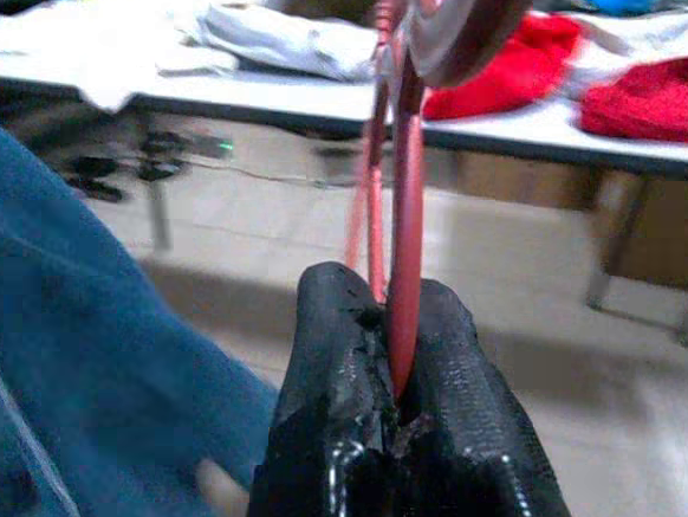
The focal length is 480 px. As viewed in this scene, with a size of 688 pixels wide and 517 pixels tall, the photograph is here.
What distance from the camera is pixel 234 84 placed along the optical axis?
2.150 feet

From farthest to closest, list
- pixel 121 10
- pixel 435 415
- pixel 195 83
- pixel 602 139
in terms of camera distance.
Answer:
pixel 121 10
pixel 195 83
pixel 602 139
pixel 435 415

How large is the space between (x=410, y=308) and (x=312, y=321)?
1.4cm

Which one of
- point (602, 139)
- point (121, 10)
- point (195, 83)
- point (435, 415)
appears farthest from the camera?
point (121, 10)

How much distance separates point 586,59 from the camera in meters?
0.68

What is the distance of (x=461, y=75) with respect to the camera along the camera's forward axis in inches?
2.37

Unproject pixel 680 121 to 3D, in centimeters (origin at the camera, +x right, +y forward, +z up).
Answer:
(37.1, 52.4, 15.1)

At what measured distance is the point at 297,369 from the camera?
6.4 cm

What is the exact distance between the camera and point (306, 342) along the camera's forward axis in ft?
0.22

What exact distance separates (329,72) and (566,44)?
0.34 m

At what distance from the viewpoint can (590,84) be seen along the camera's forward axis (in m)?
0.64

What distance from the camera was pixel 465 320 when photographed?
0.07 metres

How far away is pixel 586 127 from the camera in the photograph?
1.745 feet

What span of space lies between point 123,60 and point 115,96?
0.12 metres

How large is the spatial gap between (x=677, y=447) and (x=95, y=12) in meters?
1.47

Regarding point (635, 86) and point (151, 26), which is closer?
point (635, 86)

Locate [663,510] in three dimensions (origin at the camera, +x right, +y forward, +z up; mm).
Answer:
(607, 913, -477)

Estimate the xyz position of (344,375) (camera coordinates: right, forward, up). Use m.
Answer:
(0.000, 0.060, -0.015)

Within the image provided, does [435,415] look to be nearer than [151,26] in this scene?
Yes

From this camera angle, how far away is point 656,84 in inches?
22.70

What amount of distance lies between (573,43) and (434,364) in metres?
0.75

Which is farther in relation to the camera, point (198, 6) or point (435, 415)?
point (198, 6)

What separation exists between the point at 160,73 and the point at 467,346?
723mm
